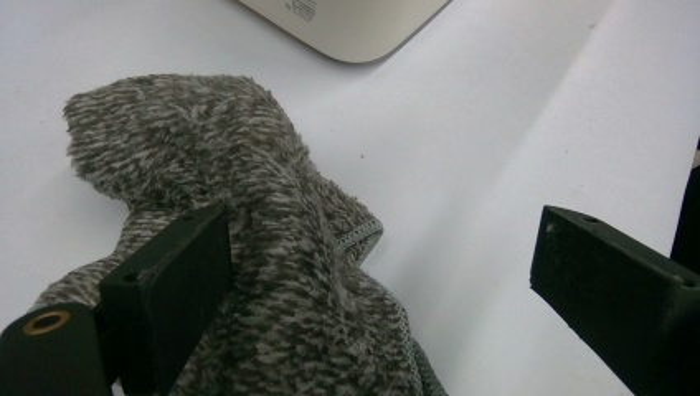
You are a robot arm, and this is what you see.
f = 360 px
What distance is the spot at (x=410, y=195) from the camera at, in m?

~0.190 meters.

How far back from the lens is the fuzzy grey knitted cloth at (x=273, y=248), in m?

~0.086 meters.

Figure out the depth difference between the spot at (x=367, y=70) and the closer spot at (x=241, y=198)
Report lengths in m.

~0.125 meters.

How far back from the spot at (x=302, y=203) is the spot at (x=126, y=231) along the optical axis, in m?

~0.041 meters.

